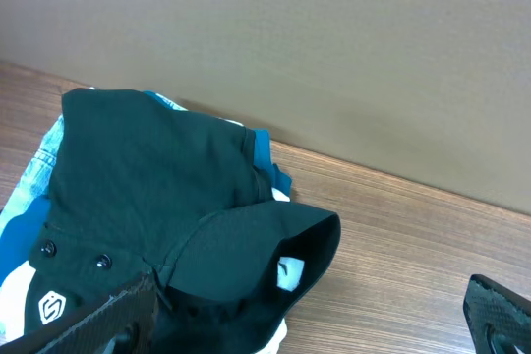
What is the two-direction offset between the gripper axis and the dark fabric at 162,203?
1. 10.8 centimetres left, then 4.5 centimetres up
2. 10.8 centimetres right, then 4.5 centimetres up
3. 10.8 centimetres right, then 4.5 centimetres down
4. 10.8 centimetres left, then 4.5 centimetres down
4. 10.8 centimetres left, then 4.5 centimetres down

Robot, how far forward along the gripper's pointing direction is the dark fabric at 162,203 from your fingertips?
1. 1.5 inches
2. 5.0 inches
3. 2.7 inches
2. 5.0 inches

